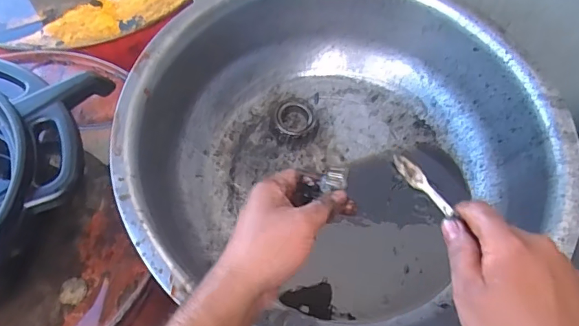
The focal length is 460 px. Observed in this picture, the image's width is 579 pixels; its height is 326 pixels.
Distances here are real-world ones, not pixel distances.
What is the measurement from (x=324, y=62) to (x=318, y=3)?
0.312 ft

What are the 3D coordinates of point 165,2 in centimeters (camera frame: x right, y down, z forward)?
(-25.4, -32.8, 93.2)

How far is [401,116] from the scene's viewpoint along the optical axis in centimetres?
70.7

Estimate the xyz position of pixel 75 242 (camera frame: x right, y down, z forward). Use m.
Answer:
(-0.287, 0.107, 0.613)

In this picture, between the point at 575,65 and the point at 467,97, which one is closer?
the point at 467,97

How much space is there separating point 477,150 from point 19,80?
65.1 cm

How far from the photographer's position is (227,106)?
2.263ft

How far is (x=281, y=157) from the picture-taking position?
2.184 feet

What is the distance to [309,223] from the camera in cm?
36.0

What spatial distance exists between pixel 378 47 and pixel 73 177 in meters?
0.473

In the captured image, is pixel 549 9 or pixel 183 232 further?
pixel 549 9

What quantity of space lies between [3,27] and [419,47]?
826 mm

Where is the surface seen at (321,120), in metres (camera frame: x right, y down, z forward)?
(0.049, -0.065, 0.696)

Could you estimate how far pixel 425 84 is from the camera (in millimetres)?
703

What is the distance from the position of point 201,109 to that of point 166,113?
7.4 centimetres

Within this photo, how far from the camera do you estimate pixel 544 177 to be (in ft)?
1.703

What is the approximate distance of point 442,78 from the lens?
26.99 inches

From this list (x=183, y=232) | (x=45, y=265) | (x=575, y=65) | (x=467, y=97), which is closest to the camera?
(x=183, y=232)

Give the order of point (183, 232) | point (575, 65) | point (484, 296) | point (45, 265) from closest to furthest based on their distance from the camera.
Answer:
point (484, 296)
point (183, 232)
point (45, 265)
point (575, 65)

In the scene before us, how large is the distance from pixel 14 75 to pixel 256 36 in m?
0.349

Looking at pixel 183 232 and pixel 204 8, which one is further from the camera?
pixel 204 8

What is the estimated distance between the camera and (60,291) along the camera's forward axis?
0.567 meters

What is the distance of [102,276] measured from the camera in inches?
22.93
